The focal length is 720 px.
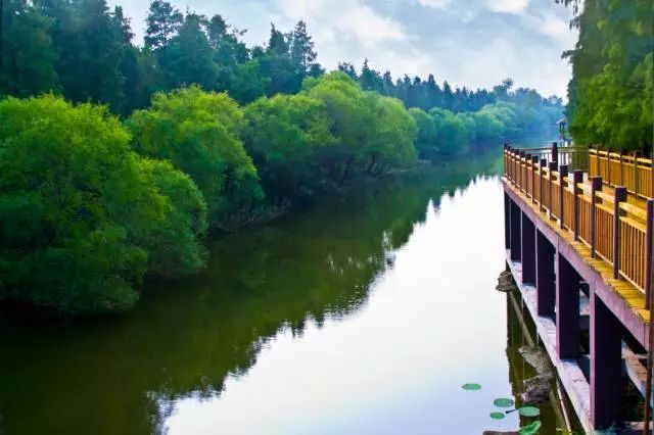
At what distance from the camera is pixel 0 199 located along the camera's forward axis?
2123cm

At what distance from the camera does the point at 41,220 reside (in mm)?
21719

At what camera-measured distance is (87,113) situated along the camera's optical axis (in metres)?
22.8

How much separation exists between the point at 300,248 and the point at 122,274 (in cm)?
1201

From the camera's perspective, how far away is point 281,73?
3103 inches

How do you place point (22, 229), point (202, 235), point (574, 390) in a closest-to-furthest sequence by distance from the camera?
point (574, 390) < point (22, 229) < point (202, 235)

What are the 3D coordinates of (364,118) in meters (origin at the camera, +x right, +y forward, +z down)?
(3.00, 58.12, -7.94)

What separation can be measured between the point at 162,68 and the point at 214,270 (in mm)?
35883

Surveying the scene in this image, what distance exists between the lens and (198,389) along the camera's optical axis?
1692 centimetres

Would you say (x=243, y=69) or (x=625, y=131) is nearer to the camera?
(x=625, y=131)

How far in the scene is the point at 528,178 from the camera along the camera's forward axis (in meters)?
17.7

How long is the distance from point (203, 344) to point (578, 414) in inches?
468

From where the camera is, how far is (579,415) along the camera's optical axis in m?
10.9

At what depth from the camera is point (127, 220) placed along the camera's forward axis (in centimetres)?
2266

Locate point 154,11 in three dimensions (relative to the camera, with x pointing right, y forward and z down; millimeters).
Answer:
(-16670, 69875, -19935)

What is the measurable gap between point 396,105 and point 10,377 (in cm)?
5986

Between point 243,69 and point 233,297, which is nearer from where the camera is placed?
point 233,297

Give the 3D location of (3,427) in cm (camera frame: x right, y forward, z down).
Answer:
(-677, 1511, 440)

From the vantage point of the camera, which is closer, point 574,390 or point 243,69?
point 574,390

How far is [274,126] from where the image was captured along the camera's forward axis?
147 feet

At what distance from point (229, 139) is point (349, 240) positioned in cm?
783

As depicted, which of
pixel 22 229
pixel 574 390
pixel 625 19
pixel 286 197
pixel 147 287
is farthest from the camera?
pixel 286 197

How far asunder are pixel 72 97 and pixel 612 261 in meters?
41.8
